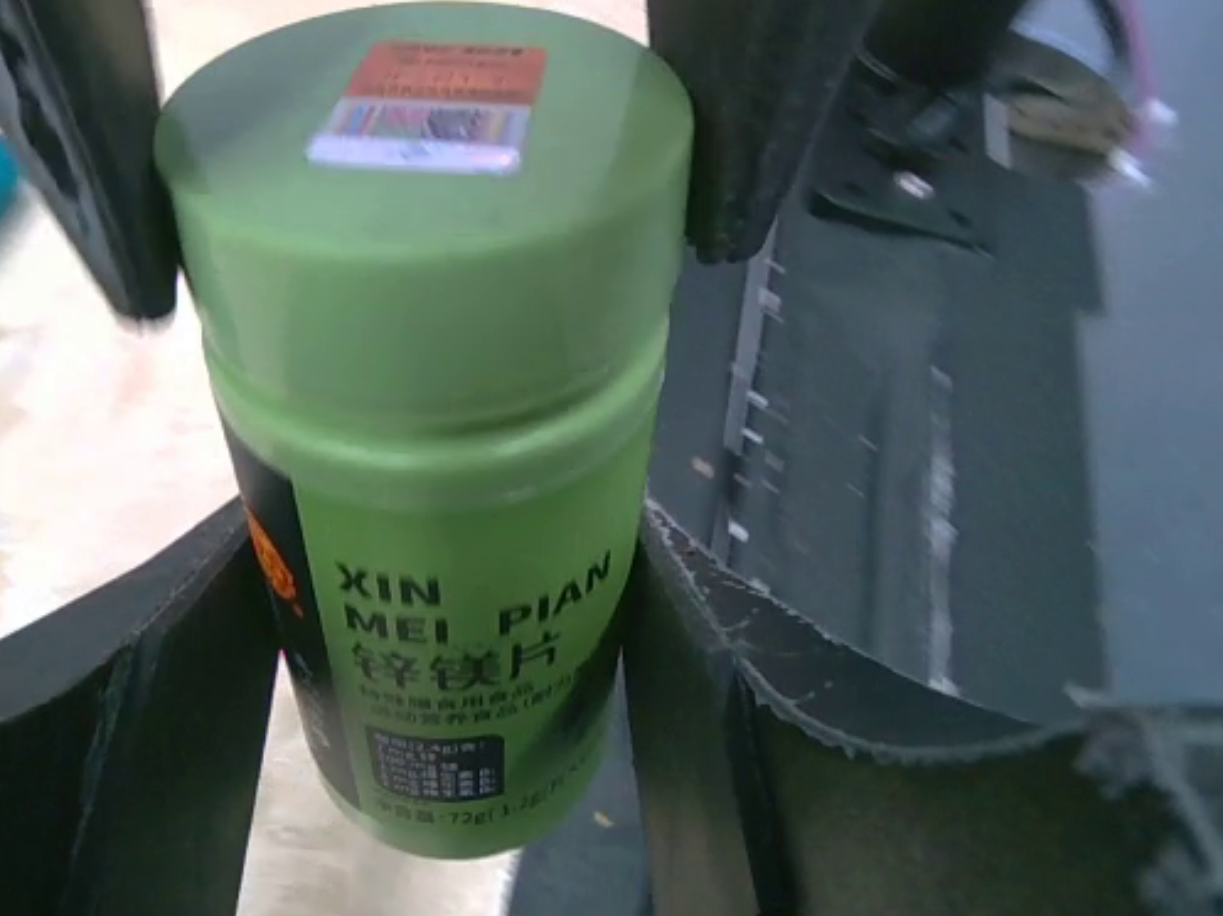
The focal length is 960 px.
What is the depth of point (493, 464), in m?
0.085
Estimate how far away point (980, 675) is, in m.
0.266
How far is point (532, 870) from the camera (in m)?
0.234
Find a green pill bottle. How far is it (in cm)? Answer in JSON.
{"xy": [431, 193], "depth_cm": 7.7}
